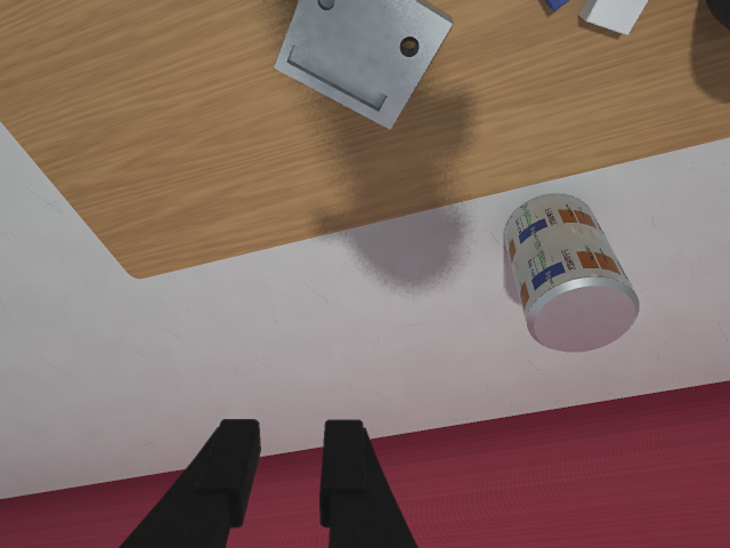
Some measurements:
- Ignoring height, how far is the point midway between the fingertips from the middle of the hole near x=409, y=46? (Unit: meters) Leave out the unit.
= 0.026
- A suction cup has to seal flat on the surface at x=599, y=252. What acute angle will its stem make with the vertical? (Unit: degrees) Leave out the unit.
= 90
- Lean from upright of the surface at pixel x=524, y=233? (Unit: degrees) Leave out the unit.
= 0
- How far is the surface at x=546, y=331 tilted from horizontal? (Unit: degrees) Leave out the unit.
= 0
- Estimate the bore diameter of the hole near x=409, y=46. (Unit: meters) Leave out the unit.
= 0.012
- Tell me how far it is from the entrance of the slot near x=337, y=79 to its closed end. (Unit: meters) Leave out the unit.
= 0.007
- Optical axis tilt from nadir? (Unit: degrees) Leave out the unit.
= 41
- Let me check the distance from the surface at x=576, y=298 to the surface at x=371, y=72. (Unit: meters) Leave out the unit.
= 0.203
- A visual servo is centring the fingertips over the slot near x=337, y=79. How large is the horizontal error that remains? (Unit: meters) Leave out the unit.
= 0.035
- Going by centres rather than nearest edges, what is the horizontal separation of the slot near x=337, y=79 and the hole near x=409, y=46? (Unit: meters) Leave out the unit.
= 0.052
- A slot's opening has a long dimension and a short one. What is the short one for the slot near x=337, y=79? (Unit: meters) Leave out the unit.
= 0.013
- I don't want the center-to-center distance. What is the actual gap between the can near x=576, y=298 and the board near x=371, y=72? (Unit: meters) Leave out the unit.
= 0.130
